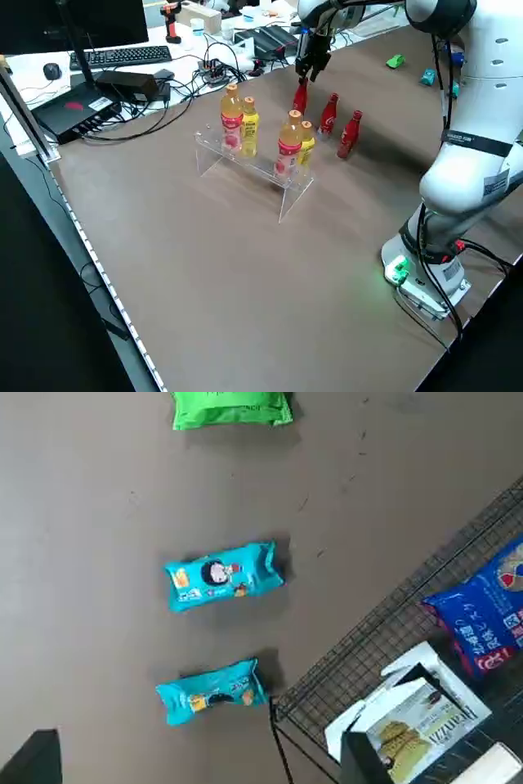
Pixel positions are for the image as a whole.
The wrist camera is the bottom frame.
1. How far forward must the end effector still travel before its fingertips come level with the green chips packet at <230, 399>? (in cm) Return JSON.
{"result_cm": 33.4}
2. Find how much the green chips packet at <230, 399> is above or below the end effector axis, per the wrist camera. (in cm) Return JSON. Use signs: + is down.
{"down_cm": -18.5}
